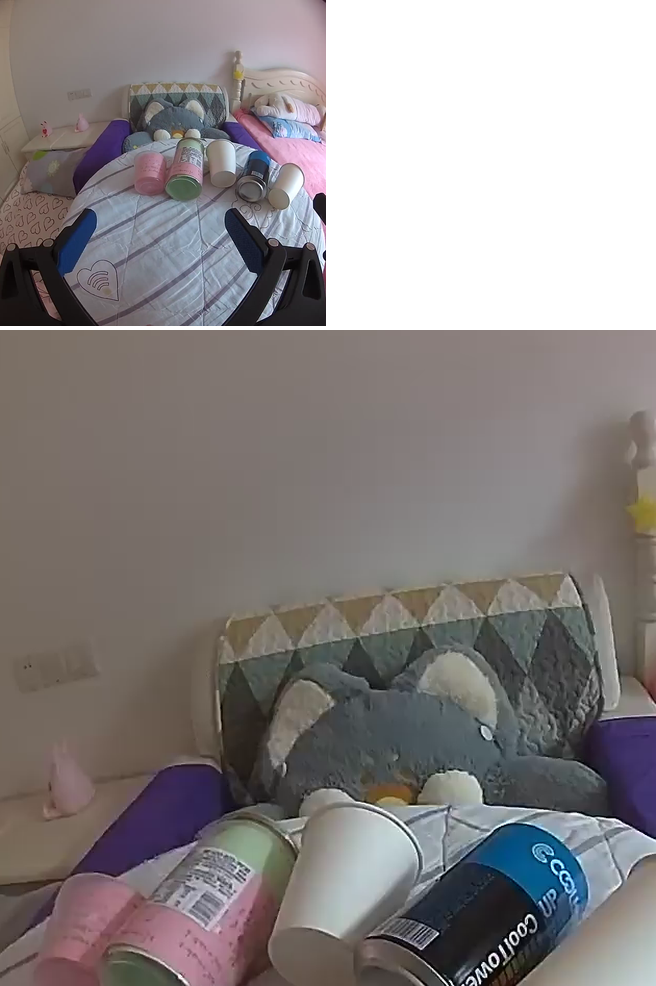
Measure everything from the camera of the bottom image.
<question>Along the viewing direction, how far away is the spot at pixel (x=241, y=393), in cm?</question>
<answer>Roughly 122.3 centimetres from the viewpoint.</answer>
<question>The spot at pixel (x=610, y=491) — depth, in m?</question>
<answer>Around 1.116 metres.</answer>
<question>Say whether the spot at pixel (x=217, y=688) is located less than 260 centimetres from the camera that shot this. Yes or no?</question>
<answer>yes</answer>
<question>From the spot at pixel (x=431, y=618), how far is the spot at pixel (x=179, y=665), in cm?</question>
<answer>roughly 57.3 centimetres</answer>
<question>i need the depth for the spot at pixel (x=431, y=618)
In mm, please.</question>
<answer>Approximately 1094 millimetres.</answer>
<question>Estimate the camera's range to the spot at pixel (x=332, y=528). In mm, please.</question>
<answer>Around 1244 millimetres.</answer>
